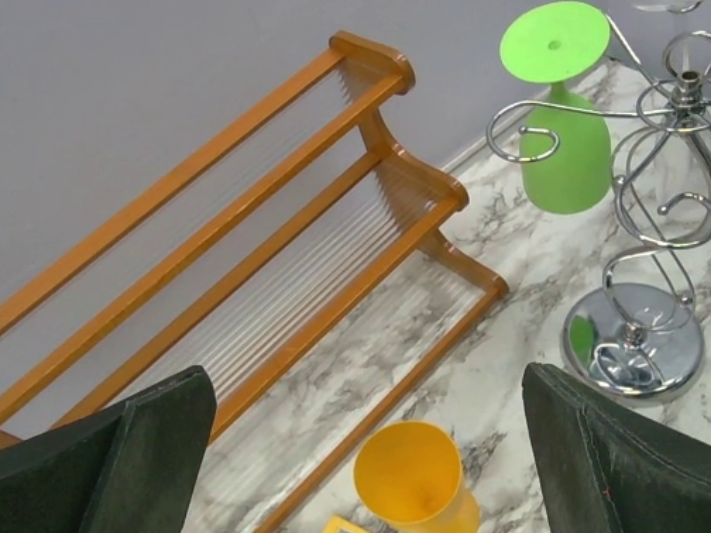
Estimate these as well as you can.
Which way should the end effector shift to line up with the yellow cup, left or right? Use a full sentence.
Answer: The yellow cup is positioned to the gripper's right.
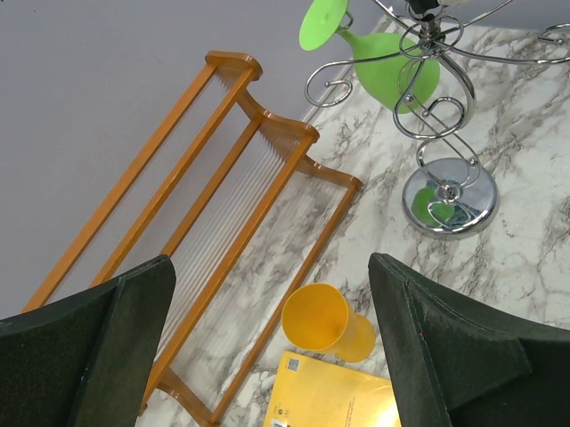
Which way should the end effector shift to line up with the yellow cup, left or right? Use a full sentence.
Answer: The yellow cup is positioned to the gripper's right.
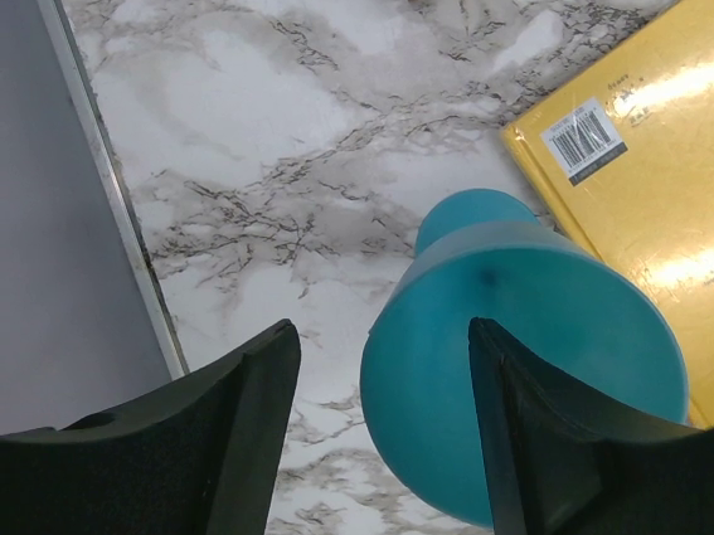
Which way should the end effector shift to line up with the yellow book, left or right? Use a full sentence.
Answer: The yellow book is positioned to the gripper's right.
